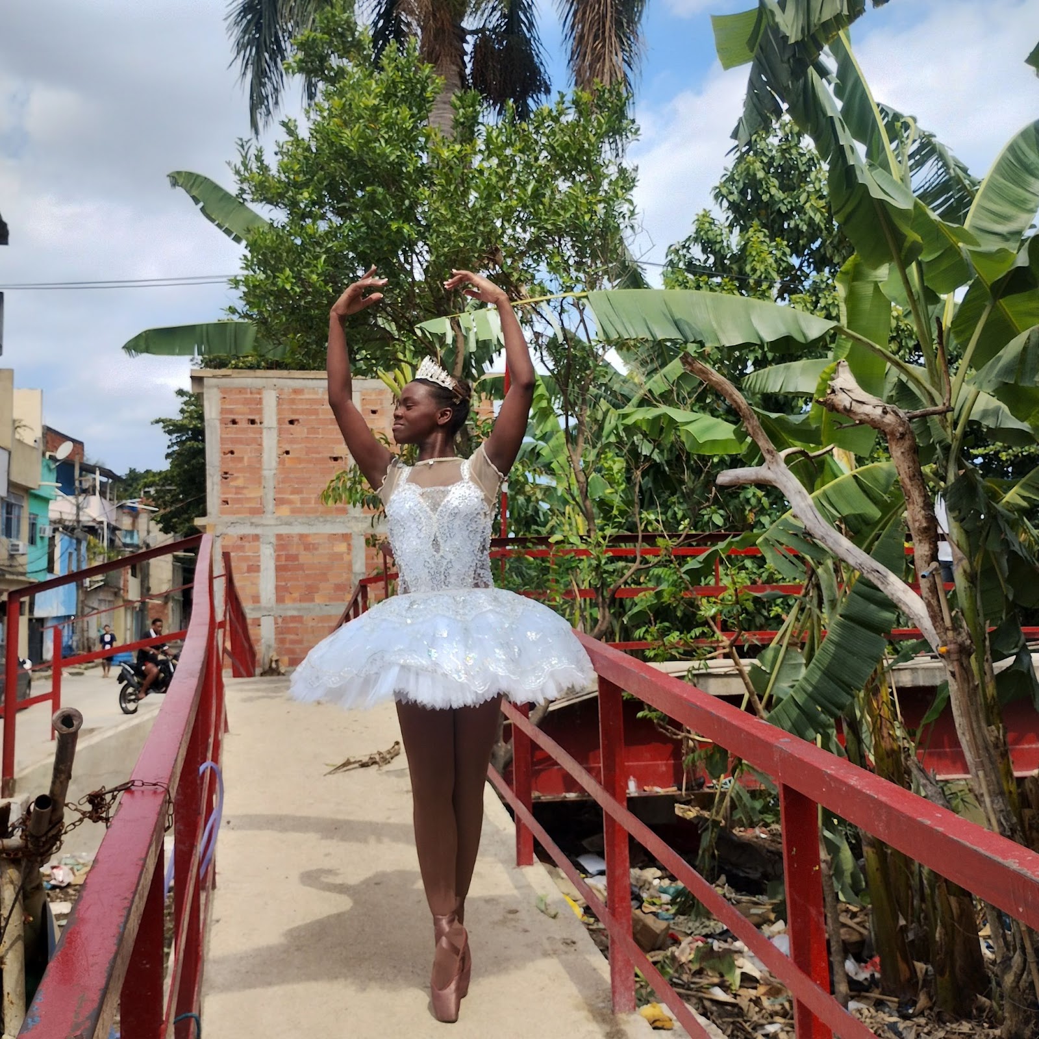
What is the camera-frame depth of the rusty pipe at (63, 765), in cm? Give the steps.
Edges: (65, 707), (60, 822)
True size across the line of sight ≈ 26.1 cm
Size in pixels = √((65 - 60)² + (822 - 707)²) = 115 px
Focal length ≈ 960 px
Distance from the camera = focal length × true size / size in pixels = 960 × 26.1 / 115 = 217.9 cm
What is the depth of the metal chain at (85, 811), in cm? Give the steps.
Edges: (0, 857), (131, 779)
True size across the line of sight ≈ 32.8 cm
Size in pixels = √((131 - 0)² + (857 - 779)²) = 152 px
Distance from the camera = focal length × true size / size in pixels = 960 × 32.8 / 152 = 207.2 cm
